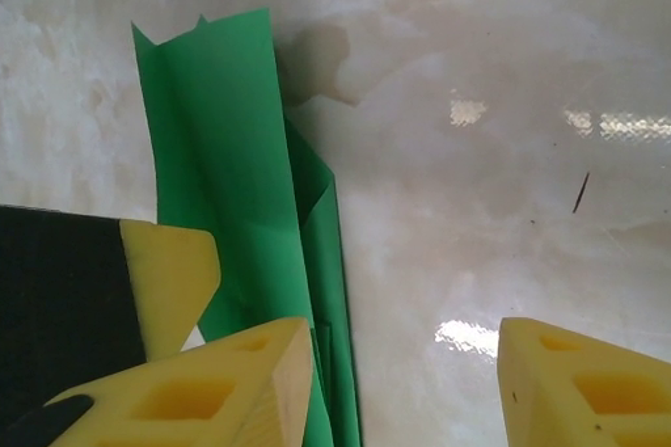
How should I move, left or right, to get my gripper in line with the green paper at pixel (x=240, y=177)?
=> left
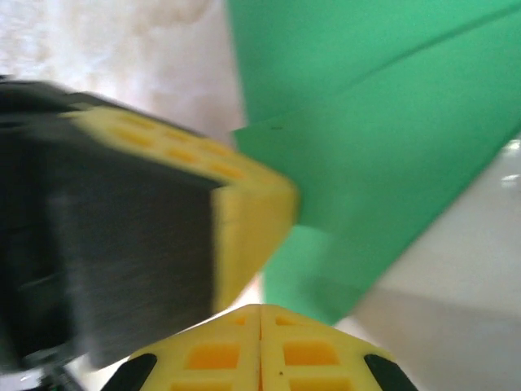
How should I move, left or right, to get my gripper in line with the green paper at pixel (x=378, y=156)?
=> right
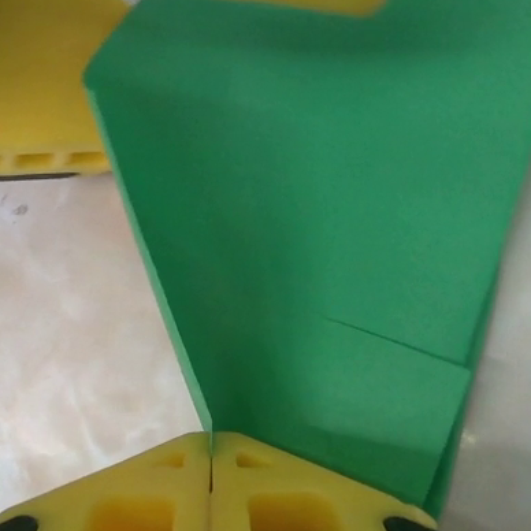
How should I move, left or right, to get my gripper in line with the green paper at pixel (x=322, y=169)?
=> right
